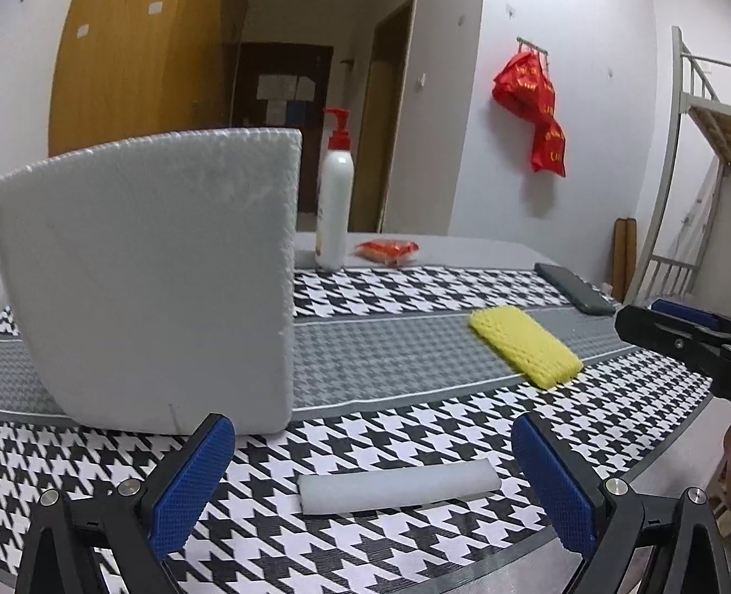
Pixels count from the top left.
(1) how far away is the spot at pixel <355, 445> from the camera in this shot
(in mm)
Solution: 184
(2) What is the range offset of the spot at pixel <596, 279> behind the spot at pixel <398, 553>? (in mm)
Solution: 1810
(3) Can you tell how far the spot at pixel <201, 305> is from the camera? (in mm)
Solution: 134
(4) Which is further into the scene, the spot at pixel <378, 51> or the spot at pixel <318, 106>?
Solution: spot at pixel <318, 106>
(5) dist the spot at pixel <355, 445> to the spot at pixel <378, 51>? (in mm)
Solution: 2992
